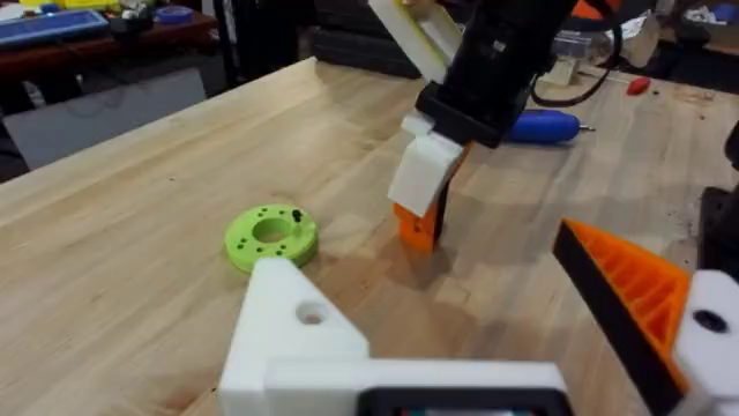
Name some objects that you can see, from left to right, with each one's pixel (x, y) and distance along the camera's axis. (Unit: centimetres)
- blue tray: [66, 24]; 126.0 cm
- green plastic ring: [267, 230]; 43.1 cm
- blue screwdriver: [532, 126]; 58.1 cm
- small red object: [639, 86]; 75.0 cm

